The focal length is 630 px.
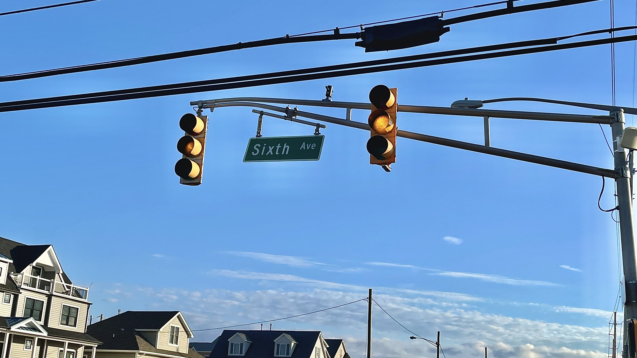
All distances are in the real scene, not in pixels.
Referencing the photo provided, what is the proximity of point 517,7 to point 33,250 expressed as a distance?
40853mm

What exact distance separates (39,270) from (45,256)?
103 cm

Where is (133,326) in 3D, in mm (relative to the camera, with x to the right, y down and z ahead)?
(-14086, 11221, 48062)

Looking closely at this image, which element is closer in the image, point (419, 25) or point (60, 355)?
point (419, 25)

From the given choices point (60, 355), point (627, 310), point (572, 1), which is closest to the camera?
point (572, 1)

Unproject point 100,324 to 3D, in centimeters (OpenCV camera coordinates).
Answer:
(-1723, 1150, 4975)

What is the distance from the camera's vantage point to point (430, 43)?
8.30 meters

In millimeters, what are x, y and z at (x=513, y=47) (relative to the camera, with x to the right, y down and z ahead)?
(2493, -1690, 8070)

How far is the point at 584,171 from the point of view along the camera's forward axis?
9.20 meters

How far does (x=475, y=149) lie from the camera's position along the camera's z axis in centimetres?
938

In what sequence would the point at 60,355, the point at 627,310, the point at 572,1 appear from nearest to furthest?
the point at 572,1 < the point at 627,310 < the point at 60,355

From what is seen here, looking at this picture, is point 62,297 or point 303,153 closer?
point 303,153

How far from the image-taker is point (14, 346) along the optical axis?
124 feet

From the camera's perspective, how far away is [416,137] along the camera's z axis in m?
9.46

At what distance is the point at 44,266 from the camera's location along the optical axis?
4222 cm

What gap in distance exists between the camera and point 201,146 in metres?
10.2

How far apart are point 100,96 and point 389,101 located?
14.6 ft

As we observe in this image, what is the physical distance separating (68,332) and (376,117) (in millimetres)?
39495

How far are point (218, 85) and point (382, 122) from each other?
8.40 ft

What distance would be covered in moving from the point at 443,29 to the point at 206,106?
479cm

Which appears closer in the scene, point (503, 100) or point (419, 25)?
point (419, 25)

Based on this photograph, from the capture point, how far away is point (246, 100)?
1123cm

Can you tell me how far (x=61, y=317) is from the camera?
42.5 metres
